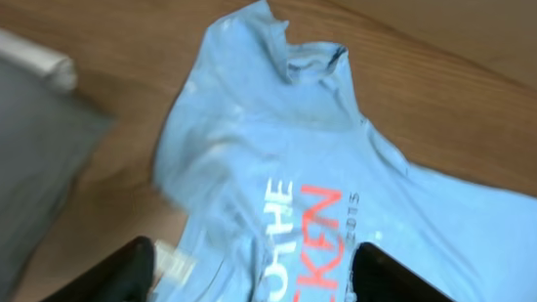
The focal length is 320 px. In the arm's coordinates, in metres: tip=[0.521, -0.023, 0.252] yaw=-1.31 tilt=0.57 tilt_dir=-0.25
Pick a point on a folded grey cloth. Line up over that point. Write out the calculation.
Folded grey cloth: pixel (1, 160)
Going straight down, the gripper lands at: (183, 181)
Offset right in the image ≈ -0.144 m
Offset up in the image ≈ 0.023 m
Image right, in the arm's axes = (cos(yaw), sin(yaw)) = (cos(-1.31), sin(-1.31)) = (0.258, -0.966)
Image up, in the arm's axes = (-sin(yaw), cos(yaw)) = (0.966, 0.258)
Move = offset right × image right + offset up × image up = -0.144 × (0.258, -0.966) + 0.023 × (0.966, 0.258) = (-0.015, 0.145) m
Target = tip + move = (0.521, -0.023) + (-0.015, 0.145) = (0.506, 0.122) m
Distance to move = √((-0.015)² + 0.145²) = 0.146 m
Already lined up (within 0.02 m)? 0.146 ≥ 0.02, so no
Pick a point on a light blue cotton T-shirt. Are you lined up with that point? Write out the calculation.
Light blue cotton T-shirt: pixel (265, 120)
Going straight down, the gripper lands at: (183, 181)
Offset right in the image ≈ 0.091 m
Offset up in the image ≈ 0.068 m
Image right, in the arm's axes = (cos(yaw), sin(yaw)) = (cos(-1.31), sin(-1.31)) = (0.258, -0.966)
Image up, in the arm's axes = (-sin(yaw), cos(yaw)) = (0.966, 0.258)
Move = offset right × image right + offset up × image up = 0.091 × (0.258, -0.966) + 0.068 × (0.966, 0.258) = (0.089, -0.070) m
Target = tip + move = (0.521, -0.023) + (0.089, -0.070) = (0.610, -0.093) m
Distance to move = √(0.089² + (-0.070)²) = 0.113 m
Lined up (within 0.02 m)? 0.113 ≥ 0.02, so no
